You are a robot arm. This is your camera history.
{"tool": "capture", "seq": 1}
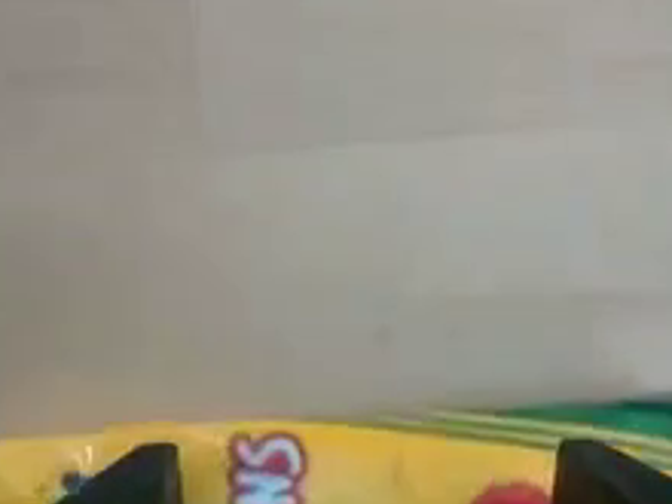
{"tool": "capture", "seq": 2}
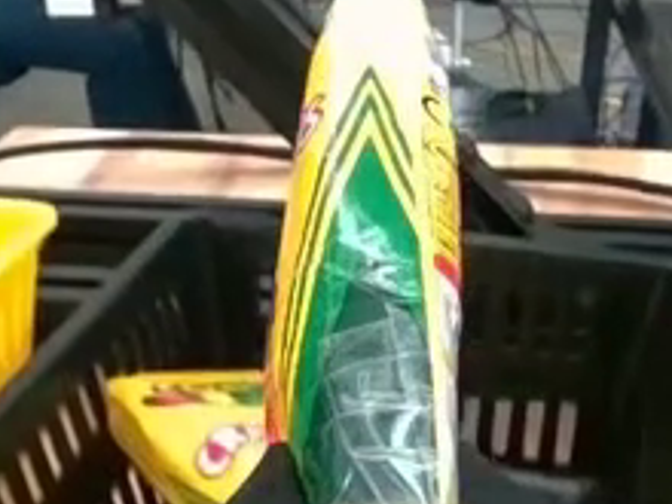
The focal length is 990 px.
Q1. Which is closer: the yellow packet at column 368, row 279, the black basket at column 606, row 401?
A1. yellow packet

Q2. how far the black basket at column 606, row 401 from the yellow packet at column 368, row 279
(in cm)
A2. 13.2

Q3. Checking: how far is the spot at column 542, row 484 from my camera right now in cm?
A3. 21.2

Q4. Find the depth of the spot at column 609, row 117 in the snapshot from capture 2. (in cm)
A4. 220.8

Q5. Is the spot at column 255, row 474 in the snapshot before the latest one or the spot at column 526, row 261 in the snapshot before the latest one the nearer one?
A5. spot at column 255, row 474 in the snapshot before the latest one

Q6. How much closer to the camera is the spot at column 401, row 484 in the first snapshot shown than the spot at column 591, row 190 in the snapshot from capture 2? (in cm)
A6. 25.1

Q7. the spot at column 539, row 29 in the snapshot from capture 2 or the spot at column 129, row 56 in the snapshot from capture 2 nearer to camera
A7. spot at column 129, row 56 in the snapshot from capture 2

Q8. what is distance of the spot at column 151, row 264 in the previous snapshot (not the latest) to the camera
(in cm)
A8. 12.5

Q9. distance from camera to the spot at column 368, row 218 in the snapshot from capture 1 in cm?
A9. 13.5

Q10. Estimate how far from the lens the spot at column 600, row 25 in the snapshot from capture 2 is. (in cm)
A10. 232.6

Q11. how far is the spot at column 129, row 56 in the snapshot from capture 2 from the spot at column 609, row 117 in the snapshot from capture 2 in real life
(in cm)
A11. 115.5

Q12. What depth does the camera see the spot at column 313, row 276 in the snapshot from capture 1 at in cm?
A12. 13.2

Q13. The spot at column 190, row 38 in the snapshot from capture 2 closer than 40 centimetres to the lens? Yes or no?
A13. Yes.

